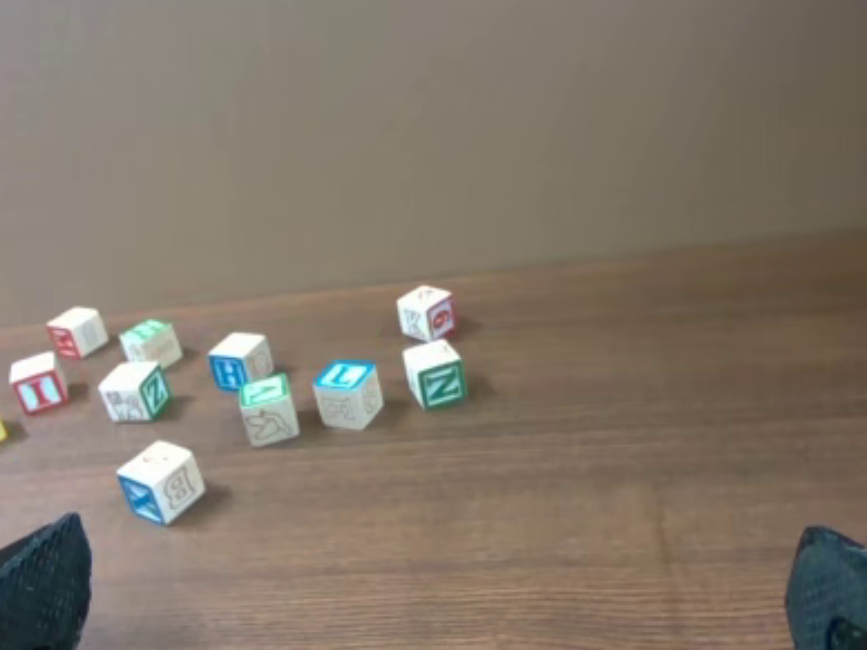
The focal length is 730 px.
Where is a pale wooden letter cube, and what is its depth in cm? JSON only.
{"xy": [264, 396], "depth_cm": 44.3}
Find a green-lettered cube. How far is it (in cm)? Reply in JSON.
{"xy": [430, 360], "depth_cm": 45.3}
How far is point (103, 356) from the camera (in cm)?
59.4
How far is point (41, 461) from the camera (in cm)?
46.7
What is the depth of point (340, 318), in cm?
59.1
